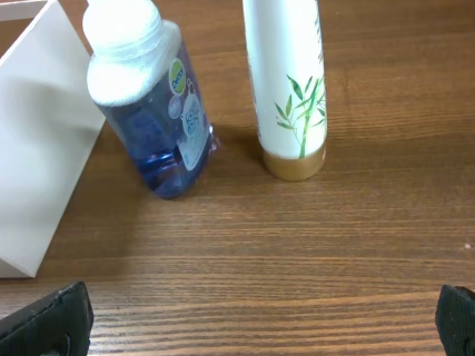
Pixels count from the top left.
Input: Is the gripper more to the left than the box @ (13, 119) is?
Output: Nope
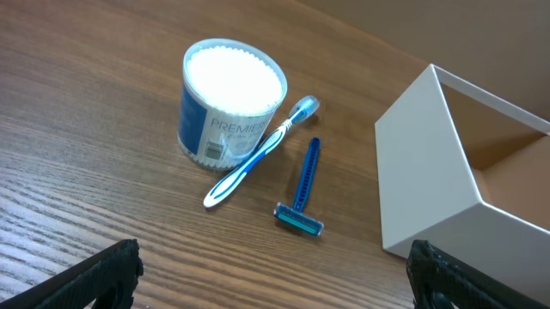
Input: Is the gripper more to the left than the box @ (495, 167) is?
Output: Yep
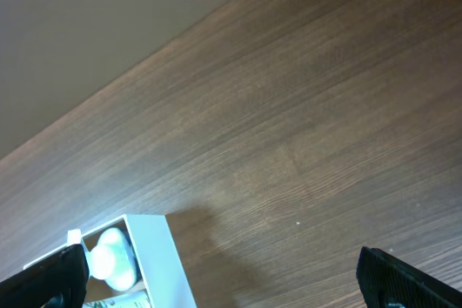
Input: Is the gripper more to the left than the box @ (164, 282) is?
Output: Nope
